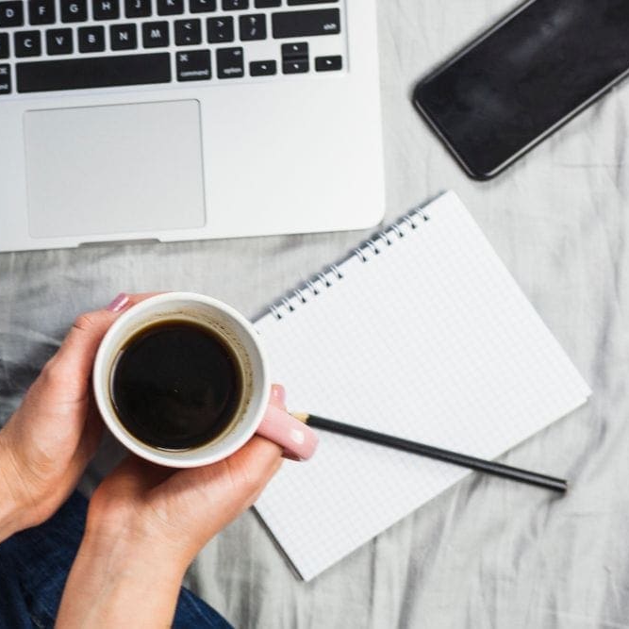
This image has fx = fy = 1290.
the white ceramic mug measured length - 5 inches
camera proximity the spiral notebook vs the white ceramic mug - The white ceramic mug
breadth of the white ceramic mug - 3 inches
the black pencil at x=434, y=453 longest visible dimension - 7 inches
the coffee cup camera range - 27 inches
